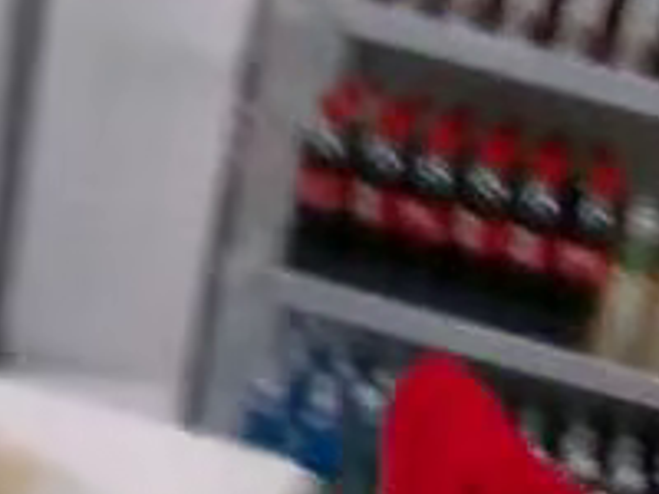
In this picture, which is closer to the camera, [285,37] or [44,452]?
[44,452]

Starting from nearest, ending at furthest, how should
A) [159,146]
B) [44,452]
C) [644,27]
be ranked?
[44,452], [644,27], [159,146]

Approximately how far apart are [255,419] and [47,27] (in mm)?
1024

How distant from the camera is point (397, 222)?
4.681 ft

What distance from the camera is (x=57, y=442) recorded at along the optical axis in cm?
71.6

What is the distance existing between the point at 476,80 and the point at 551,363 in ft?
1.647

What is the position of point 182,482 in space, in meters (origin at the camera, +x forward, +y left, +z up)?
(0.696, 0.090, -0.149)

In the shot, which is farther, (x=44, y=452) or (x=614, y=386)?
(x=614, y=386)

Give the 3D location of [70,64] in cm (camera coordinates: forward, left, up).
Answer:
(219.6, 47.3, 33.6)

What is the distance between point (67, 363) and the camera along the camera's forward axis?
7.519ft

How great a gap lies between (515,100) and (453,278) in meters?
0.366

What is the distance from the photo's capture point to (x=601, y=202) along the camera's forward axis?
138.6cm

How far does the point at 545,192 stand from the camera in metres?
1.394

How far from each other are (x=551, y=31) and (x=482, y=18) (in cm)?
9.1

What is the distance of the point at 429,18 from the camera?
4.646 ft

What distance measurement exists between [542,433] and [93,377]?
1.083m

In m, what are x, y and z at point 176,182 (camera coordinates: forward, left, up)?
(2.178, 0.282, 0.117)

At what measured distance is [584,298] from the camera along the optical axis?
4.618 feet

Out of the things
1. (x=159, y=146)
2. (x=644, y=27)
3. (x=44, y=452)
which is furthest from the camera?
(x=159, y=146)

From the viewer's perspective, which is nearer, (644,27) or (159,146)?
(644,27)

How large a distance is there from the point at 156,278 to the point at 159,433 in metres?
1.475

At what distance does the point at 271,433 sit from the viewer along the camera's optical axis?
150.0cm

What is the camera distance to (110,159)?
220.4 cm
